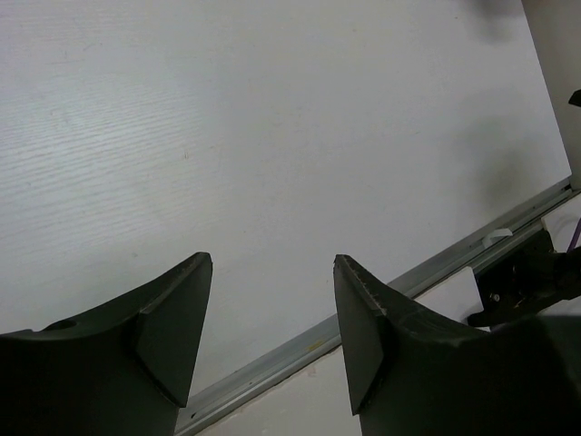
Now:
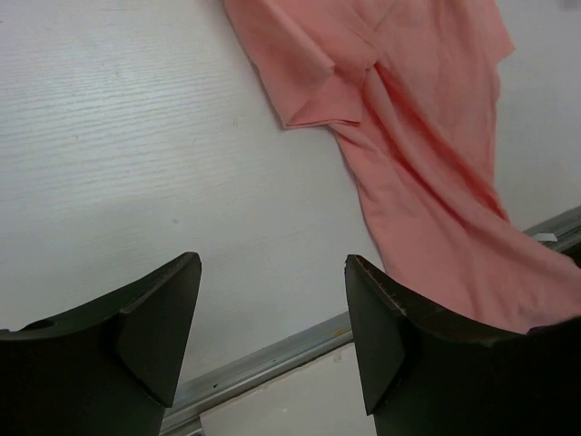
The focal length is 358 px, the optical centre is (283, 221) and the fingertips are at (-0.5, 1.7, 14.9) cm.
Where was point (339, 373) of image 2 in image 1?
[314, 388]
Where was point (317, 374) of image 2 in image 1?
[292, 391]
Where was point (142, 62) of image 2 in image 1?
[89, 108]
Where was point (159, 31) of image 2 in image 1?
[104, 78]
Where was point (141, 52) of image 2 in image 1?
[88, 99]
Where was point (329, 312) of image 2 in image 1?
[302, 326]
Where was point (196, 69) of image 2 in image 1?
[143, 110]
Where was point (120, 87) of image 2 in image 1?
[70, 133]
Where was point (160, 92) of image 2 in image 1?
[110, 134]
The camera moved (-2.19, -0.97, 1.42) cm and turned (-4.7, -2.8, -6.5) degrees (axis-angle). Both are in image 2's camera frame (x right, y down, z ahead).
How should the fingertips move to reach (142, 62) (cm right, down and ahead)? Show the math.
Same point in image 1: (89, 108)
Lens distortion: small
With the camera's turn undone = (89, 108) rotated by (4.7, 2.8, 6.5) degrees = (121, 57)
Parallax in x = 121 − 142 = -21 px
Pixels from centre = 121 − 283 = -162 px
Depth = (focal length × move right − pixels from centre × move ahead) ÷ parallax = (358 × (-2.19) − (-162) × 1.42) ÷ (-21) = (-784.02 − (-230.04)) ÷ (-21) = -553.98 ÷ (-21) = 26.4 cm
Right of the camera ≈ -10.6 cm
Down from the camera ≈ -11.9 cm
From the fingertips = (right, down, depth) − fingertips = (-10.6, -11.9, 26.4) − (-0.5, 1.7, 14.9) = (-10.1, -13.6, 11.5) cm
Between the fingers? no
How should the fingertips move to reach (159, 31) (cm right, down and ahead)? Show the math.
Same point in image 1: (104, 78)
Lens distortion: small
With the camera's turn undone = (104, 78) rotated by (4.7, 2.8, 6.5) degrees = (138, 27)
Parallax in x = 138 − 159 = -21 px
Pixels from centre = 138 − 283 = -145 px
Depth = (focal length × move right − pixels from centre × move ahead) ÷ parallax = (358 × (-2.19) − (-145) × 1.42) ÷ (-21) = (-784.02 − (-205.9)) ÷ (-21) = -578.12 ÷ (-21) = 27.5 cm
Right of the camera ≈ -9.7 cm
Down from the camera ≈ -14.8 cm
From the fingertips = (right, down, depth) − fingertips = (-9.7, -14.8, 27.5) − (-0.5, 1.7, 14.9) = (-9.2, -16.5, 12.6) cm
Between the fingers? no
